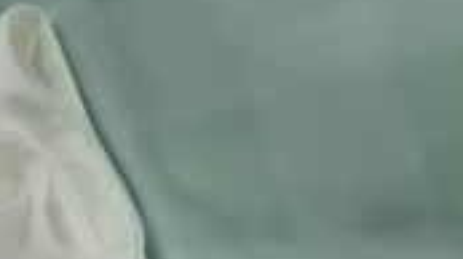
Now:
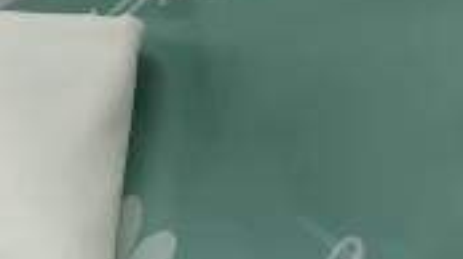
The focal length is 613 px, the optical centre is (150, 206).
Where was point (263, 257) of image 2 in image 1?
out of view
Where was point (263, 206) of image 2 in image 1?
out of view
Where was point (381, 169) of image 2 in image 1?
out of view
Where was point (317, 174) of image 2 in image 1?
out of view
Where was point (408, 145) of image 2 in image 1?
out of view
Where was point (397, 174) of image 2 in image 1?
out of view
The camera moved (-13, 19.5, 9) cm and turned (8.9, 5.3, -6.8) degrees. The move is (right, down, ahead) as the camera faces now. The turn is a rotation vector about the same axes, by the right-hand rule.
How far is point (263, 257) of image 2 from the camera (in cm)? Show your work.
Match in image 1: out of view, so can't triangulate
Estimated depth ≈ 21.7 cm
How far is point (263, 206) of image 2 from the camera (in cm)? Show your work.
Match in image 1: out of view, so can't triangulate
Estimated depth ≈ 21.4 cm
